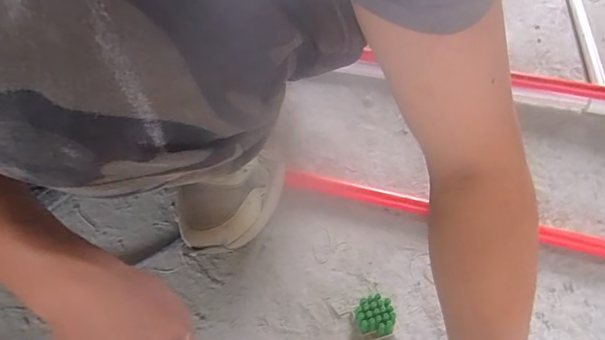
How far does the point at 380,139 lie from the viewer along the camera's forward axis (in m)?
0.604

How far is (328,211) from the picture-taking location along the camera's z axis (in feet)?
1.736

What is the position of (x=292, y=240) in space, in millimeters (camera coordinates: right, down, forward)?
(-11, 85, 508)

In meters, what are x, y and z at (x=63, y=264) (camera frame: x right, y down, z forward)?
(-0.164, 0.066, 0.307)

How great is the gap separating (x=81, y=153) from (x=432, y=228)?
28.9cm

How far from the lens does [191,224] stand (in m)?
0.480

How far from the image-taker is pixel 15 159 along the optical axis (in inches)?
5.56

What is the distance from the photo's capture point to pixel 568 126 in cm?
60.0

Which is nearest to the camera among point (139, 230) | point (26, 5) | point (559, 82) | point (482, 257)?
point (26, 5)

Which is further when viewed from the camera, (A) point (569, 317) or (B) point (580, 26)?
(B) point (580, 26)

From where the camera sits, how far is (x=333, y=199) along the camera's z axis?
0.541 metres

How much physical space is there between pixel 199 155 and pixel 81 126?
50mm

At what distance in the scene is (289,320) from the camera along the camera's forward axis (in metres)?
0.446

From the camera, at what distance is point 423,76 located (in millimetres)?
243

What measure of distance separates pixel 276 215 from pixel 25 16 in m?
0.422

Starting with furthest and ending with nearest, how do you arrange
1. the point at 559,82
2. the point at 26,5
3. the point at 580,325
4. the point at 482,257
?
1. the point at 559,82
2. the point at 580,325
3. the point at 482,257
4. the point at 26,5

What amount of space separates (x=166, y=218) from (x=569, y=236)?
0.488 m

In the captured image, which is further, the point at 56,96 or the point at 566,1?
the point at 566,1

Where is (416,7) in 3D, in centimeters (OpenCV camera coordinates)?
(5.3, -7.5, 19.7)

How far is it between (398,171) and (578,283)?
245 millimetres

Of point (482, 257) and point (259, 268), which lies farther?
point (259, 268)

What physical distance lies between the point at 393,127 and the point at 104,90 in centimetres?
52.0

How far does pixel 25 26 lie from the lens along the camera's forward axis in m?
0.119
